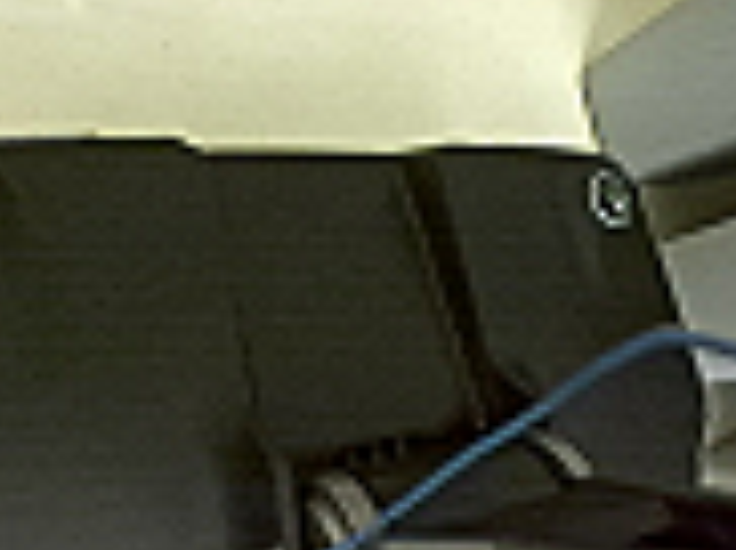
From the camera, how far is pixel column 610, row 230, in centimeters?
66.9 cm
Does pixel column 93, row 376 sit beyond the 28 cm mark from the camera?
Yes
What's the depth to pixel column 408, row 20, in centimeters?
99.5 cm
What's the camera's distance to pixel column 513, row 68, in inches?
41.8 in
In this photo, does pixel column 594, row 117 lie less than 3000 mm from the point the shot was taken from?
Yes
